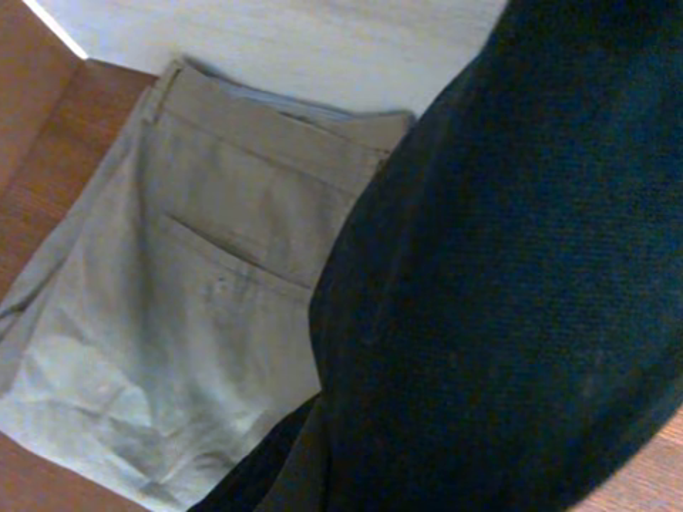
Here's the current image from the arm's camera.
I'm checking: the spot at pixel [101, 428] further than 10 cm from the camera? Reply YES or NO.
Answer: YES
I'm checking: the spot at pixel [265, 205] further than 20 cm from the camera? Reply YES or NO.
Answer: YES
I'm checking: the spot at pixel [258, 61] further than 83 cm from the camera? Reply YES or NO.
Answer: NO
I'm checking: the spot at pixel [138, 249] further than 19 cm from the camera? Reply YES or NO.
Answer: YES
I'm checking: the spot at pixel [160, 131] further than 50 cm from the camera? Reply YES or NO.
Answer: NO
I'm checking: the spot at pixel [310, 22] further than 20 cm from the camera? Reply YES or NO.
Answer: YES
